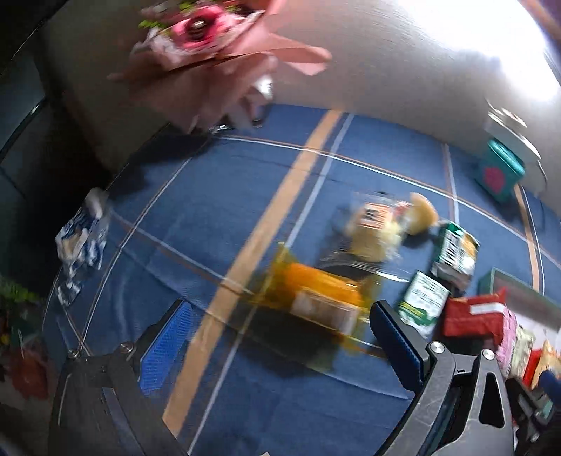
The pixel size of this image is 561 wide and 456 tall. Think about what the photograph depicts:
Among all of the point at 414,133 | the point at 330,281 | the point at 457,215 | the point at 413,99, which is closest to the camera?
the point at 330,281

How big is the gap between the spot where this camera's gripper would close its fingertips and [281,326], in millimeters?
80

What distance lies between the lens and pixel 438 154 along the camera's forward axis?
11.08 inches

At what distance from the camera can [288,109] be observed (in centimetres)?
38.9

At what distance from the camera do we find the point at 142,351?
0.060 metres

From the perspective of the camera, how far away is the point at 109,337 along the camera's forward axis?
20.2 centimetres

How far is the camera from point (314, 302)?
0.519ft

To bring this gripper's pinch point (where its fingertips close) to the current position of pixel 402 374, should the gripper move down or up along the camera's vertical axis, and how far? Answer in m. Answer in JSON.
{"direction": "down", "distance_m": 0.020}

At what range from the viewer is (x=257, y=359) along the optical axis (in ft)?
0.597

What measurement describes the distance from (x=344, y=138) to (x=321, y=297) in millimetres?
276

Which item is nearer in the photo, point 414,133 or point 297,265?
point 297,265

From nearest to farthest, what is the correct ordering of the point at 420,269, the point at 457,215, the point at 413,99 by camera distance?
1. the point at 420,269
2. the point at 457,215
3. the point at 413,99

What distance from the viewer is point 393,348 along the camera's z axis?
77 mm

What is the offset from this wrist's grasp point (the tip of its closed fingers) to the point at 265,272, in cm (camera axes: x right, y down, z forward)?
(-1.4, -0.1, 9.4)

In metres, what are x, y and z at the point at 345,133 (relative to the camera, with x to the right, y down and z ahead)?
(0.113, -0.183, 0.325)

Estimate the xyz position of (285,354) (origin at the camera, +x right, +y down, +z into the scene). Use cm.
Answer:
(0.5, 10.6, 18.2)

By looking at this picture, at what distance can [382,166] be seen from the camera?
0.914 ft

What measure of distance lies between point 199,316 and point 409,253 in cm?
24.0

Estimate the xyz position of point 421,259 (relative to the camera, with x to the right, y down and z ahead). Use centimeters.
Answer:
(16.0, 2.1, 20.6)

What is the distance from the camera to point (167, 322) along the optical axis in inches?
3.15

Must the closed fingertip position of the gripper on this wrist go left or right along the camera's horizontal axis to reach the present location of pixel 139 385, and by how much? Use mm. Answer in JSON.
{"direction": "left", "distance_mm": 44}

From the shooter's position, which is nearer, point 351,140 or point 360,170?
point 360,170

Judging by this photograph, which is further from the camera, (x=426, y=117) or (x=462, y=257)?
(x=426, y=117)

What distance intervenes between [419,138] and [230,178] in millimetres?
348

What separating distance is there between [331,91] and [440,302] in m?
0.396

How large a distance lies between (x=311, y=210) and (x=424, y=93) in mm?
310

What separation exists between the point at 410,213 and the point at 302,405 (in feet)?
0.705
